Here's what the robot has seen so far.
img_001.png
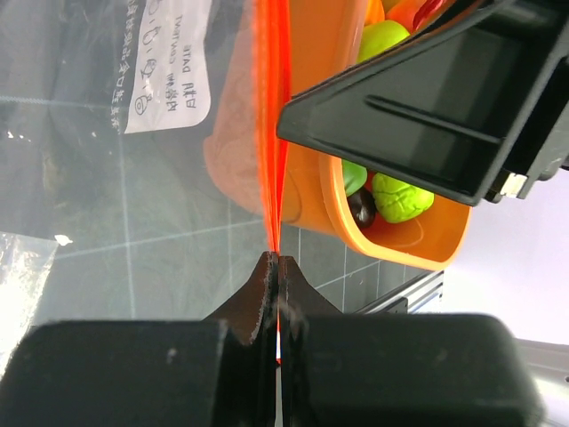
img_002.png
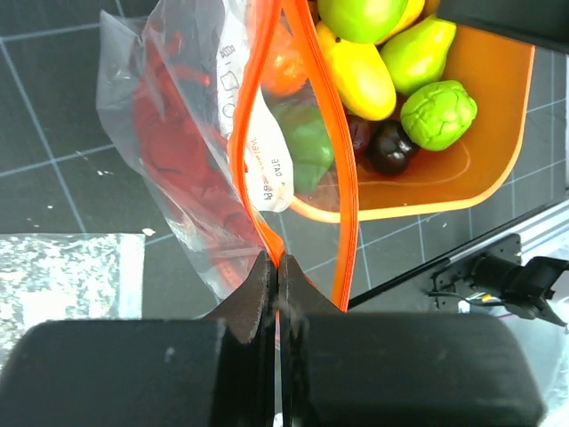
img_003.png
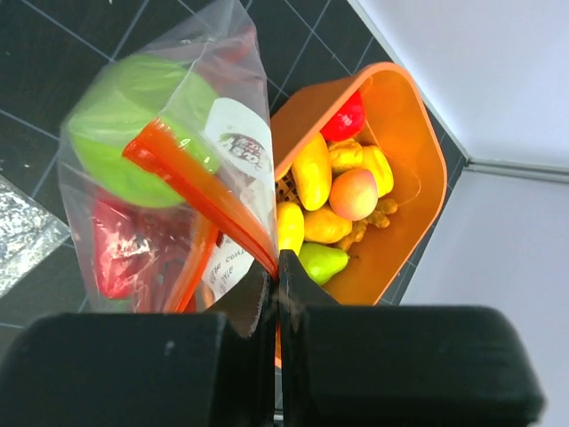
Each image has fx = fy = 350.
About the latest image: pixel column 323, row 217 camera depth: 553 mm
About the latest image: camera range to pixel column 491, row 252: 834 mm
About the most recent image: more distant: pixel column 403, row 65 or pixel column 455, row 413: pixel column 403, row 65
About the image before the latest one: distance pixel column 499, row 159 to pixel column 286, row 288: 329 mm
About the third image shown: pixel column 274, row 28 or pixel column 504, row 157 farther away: pixel column 504, row 157
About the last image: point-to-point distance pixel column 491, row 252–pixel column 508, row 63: 442 mm
